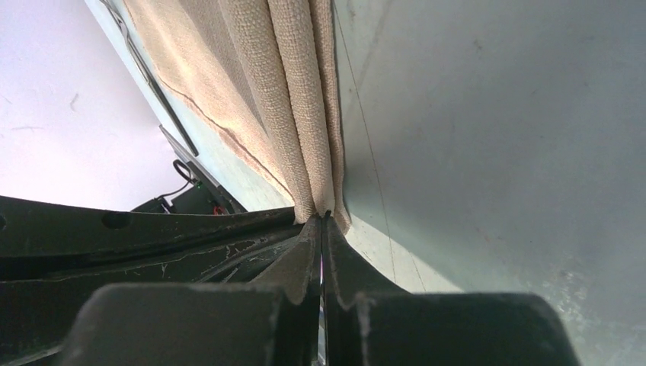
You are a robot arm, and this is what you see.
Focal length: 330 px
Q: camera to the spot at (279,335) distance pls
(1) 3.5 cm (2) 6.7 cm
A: 1
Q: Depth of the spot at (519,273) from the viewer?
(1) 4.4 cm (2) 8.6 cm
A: 2
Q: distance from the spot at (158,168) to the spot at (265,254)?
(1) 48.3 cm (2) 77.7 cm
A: 2
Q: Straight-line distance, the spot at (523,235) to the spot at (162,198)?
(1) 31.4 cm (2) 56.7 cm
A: 2
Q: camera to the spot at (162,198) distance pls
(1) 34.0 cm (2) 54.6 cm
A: 2
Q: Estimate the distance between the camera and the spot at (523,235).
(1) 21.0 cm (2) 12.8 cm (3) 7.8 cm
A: 3
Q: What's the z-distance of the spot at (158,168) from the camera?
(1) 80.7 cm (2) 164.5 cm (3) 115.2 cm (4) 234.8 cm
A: 1
